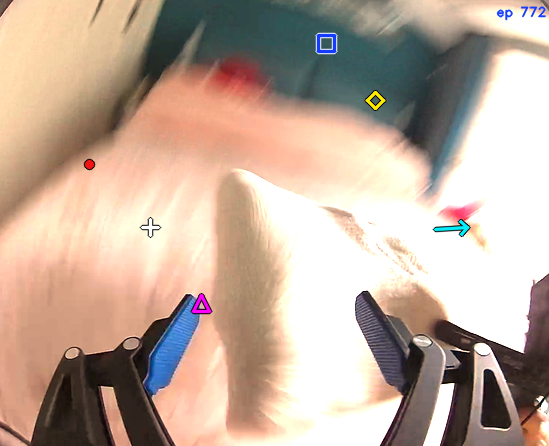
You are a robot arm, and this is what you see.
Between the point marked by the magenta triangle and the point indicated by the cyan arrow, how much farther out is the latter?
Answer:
About 1209 mm.
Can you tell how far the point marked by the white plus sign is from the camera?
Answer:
About 358 mm.
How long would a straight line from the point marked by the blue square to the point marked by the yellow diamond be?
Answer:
About 624 mm.
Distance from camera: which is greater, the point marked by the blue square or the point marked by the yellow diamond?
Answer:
The point marked by the yellow diamond.
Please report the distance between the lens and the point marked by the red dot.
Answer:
About 437 mm.
